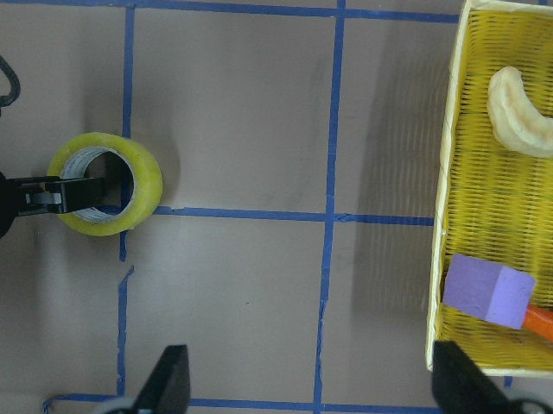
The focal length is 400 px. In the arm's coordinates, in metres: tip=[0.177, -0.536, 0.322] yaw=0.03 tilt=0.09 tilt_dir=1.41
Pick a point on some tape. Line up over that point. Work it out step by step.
Tape: at (70, 163)
Spot straight below the gripper: (286, 252)
Gap right in the picture ≈ -0.230 m
Gap up in the picture ≈ 0.109 m
Picture right, in the arm's axes = (cos(yaw), sin(yaw)) = (cos(0.03), sin(0.03)) = (1.000, 0.030)
Picture up, in the arm's axes = (-sin(yaw), cos(yaw)) = (-0.030, 1.000)
Move = gap right × picture right + gap up × picture up = -0.230 × (1.000, 0.030) + 0.109 × (-0.030, 1.000) = (-0.233, 0.102) m
New position = tip + move = (0.177, -0.536) + (-0.233, 0.102) = (-0.056, -0.434) m
Distance to move = √((-0.233)² + 0.102²) = 0.254 m
Already lined up (within 0.02 m)? 0.254 ≥ 0.02, so no
